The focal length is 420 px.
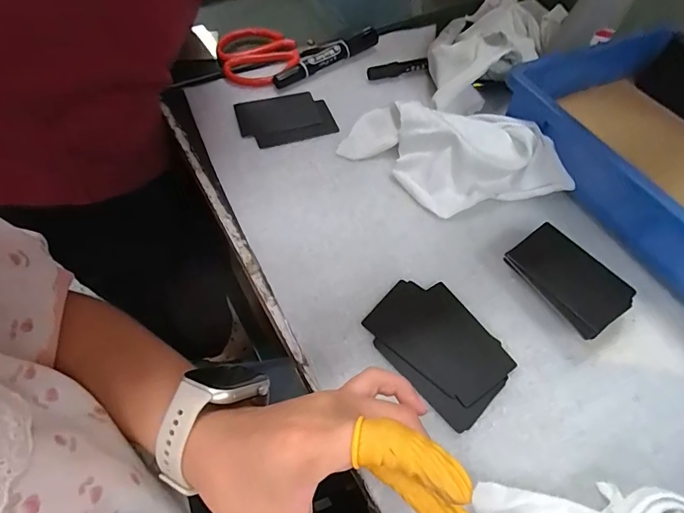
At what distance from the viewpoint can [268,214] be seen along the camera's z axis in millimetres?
381

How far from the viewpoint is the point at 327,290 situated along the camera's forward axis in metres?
0.34

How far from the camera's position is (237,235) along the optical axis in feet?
1.22

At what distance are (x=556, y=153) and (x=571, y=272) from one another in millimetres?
119

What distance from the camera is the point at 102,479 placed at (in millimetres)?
201

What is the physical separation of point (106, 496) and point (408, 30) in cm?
54.1

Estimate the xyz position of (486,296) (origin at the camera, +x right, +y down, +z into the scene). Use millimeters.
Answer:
(117, 32, 342)

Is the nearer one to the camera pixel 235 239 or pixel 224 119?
pixel 235 239

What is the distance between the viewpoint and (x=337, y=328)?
0.32m

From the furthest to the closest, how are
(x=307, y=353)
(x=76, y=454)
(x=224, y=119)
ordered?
(x=224, y=119)
(x=307, y=353)
(x=76, y=454)

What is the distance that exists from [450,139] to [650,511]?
0.30 m

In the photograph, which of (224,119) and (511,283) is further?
(224,119)

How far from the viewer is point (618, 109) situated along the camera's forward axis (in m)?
0.43

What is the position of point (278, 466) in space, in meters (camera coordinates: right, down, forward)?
(-0.027, 0.089, 0.180)

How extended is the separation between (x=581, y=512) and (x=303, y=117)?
0.40 metres

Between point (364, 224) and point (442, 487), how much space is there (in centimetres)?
24.1

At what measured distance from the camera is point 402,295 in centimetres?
33.9

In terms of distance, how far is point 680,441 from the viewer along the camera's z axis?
0.29 meters

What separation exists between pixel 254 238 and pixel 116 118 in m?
0.17

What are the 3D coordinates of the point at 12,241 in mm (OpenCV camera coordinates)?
(-177, -8, 228)

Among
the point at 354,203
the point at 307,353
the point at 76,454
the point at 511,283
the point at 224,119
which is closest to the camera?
the point at 76,454

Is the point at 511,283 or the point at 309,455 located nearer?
the point at 309,455

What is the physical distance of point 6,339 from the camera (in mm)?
222
